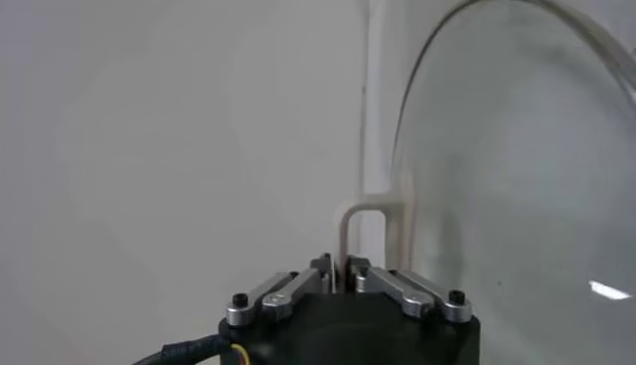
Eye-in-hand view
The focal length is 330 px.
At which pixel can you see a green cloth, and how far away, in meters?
Green cloth not visible.
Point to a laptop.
Not in this picture.
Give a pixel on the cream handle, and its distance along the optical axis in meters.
<367, 227>, 0.513 m
